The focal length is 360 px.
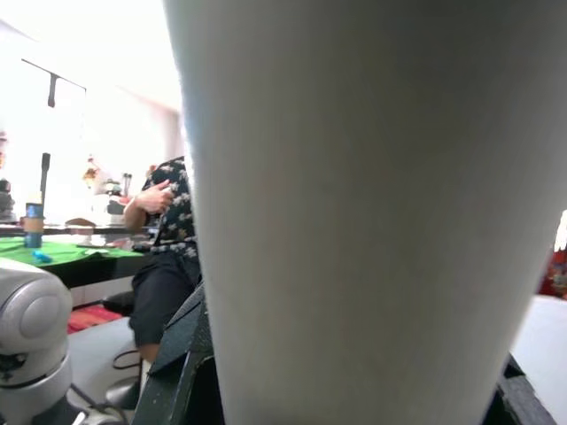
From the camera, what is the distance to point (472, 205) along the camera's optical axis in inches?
1.85

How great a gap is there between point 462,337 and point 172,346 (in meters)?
0.05

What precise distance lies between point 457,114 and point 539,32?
0.041 ft

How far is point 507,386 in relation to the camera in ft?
0.21

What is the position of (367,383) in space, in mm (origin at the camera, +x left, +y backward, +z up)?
(-13, -58, -28)

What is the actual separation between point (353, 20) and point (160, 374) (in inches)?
2.49

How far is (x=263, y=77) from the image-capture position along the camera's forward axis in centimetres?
4.6

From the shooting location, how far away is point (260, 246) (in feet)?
0.18

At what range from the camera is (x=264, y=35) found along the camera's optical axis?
45mm

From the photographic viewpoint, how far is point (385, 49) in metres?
0.04

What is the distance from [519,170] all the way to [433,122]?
0.01 metres

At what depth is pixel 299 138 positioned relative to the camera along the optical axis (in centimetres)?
4.7

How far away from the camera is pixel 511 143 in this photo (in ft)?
0.15

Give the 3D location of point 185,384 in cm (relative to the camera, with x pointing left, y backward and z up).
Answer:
(1.7, -6.1, -3.0)

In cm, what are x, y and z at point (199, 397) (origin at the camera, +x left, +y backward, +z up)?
(1.5, -6.3, -3.3)

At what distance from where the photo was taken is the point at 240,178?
5.2 cm

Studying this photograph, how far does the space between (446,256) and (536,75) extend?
2.5cm
